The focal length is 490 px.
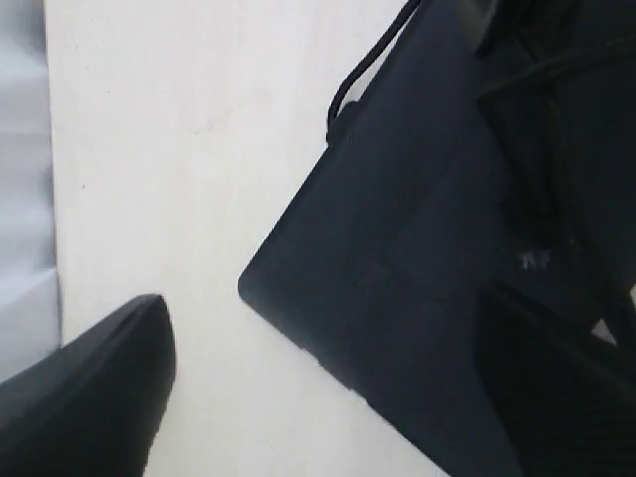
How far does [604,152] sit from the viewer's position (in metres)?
0.236

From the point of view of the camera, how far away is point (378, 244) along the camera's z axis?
0.276 m

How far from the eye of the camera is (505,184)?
253 millimetres

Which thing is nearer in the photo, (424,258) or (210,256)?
(424,258)

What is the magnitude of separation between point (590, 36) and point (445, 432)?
0.213 m

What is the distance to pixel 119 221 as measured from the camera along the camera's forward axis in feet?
1.397

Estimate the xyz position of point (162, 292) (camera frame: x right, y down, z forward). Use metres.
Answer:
(-0.133, 0.066, 0.423)

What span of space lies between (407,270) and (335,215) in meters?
0.052

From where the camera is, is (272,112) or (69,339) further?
(69,339)

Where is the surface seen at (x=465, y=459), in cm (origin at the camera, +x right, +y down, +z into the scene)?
(8.1, 13.1, 26.7)

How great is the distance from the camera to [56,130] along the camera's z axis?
0.430 meters

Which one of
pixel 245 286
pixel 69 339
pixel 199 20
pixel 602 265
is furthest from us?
pixel 69 339

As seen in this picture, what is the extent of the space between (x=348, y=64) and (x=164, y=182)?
0.179m

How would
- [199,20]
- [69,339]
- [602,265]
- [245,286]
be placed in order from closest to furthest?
[602,265], [245,286], [199,20], [69,339]

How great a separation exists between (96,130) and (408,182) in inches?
11.10

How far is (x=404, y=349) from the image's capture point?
0.274 m

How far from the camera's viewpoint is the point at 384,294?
27.6 cm

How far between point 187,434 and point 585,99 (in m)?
0.408

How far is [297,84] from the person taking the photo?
34.4 centimetres

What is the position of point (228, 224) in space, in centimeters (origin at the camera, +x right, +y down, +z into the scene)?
(-7.0, 0.6, 38.8)

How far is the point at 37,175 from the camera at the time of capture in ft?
1.402

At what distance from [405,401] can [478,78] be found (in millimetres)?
178

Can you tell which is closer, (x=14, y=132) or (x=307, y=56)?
(x=307, y=56)
